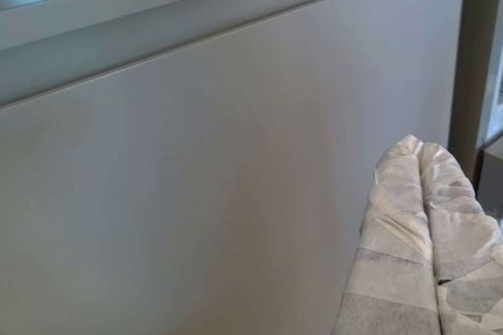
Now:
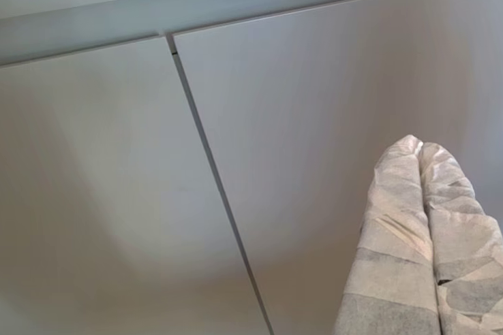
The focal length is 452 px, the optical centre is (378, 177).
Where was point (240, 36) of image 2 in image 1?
out of view
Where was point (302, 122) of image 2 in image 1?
[62, 230]
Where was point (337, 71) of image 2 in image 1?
[94, 159]
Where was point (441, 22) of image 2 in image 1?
[227, 73]
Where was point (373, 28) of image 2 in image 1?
[128, 97]
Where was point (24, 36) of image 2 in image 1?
out of view
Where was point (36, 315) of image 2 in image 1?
out of view
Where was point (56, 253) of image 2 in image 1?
out of view
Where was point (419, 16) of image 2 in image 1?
[193, 72]
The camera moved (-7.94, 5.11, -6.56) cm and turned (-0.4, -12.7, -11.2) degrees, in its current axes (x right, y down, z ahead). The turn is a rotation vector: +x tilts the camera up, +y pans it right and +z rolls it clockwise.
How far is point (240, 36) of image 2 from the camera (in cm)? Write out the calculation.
Match in image 1: out of view, so can't triangulate
Estimated depth ≈ 35.1 cm
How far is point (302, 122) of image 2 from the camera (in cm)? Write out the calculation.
Match in image 1: (62, 230)
Lens distortion: small
Without the rotation = (62, 230) rotated by (0.4, 12.7, 11.2) degrees = (189, 175)
Parallax in x = 189 - 302 = -113 px
Pixels from centre = 189 - 378 = -189 px
Depth = (focal length * move right - pixels from centre * move ahead) / parallax = (452 * (-7.94) - (-189) * (-6.56)) / (-113) = (-3588.88 - 1239.84) / (-113) = -4828.72 / (-113) = 42.7 cm
